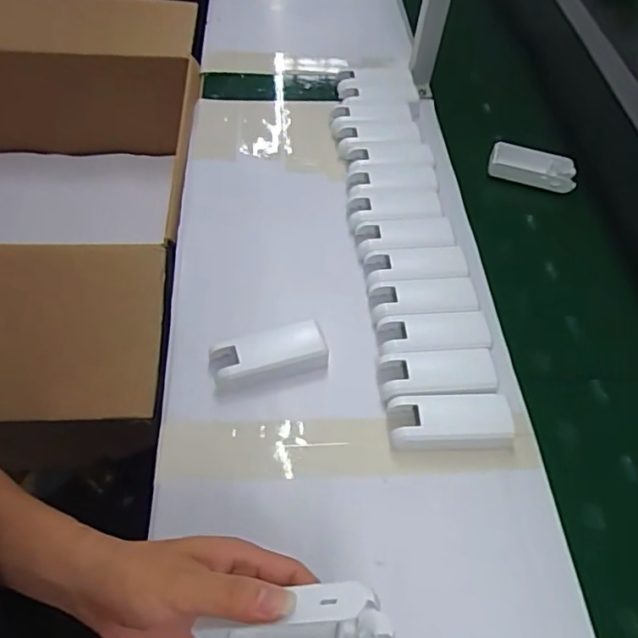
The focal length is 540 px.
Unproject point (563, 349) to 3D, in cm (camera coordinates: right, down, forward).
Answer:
(25.5, 3.1, 56.7)

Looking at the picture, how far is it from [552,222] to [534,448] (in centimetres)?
32.8

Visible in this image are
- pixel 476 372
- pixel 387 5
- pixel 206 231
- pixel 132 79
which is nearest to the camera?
pixel 476 372

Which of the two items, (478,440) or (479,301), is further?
(479,301)

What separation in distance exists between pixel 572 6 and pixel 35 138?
3.316 ft

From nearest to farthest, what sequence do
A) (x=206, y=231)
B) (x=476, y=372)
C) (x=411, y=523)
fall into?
(x=411, y=523) → (x=476, y=372) → (x=206, y=231)

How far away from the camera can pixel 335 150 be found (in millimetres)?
721

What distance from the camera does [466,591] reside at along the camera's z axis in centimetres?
41.9

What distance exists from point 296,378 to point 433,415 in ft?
0.441

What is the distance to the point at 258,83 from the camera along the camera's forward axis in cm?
79.3

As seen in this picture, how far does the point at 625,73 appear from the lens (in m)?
0.926

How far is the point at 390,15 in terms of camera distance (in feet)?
3.100

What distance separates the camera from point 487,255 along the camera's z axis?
62.0 centimetres

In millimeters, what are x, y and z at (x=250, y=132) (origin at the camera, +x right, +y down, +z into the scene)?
(-92, -252, 733)

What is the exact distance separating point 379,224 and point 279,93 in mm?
306

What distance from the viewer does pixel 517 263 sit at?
0.620 metres

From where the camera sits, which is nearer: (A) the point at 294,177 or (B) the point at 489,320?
(B) the point at 489,320

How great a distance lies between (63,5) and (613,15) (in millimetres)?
1283

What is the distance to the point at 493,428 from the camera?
0.470 m

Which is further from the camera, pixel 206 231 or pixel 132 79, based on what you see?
pixel 132 79

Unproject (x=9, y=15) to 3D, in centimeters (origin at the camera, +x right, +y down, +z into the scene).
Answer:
(-50.7, -49.8, 89.0)

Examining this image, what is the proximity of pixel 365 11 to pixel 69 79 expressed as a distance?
514mm

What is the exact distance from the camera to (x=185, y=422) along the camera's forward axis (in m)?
0.493
